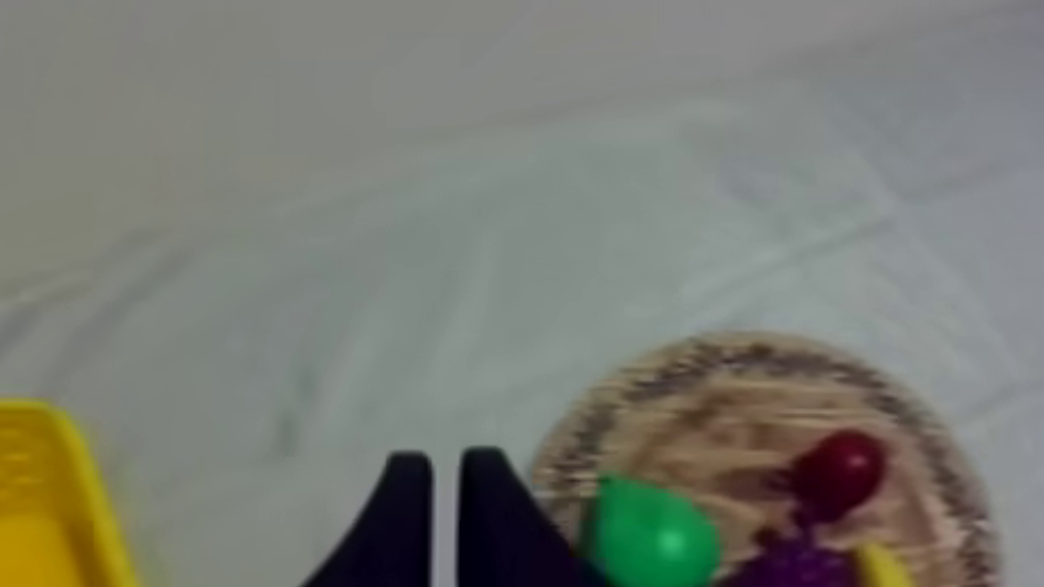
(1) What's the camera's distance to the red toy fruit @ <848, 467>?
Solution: 481 millimeters
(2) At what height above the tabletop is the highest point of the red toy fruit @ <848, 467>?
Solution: 48 millimeters
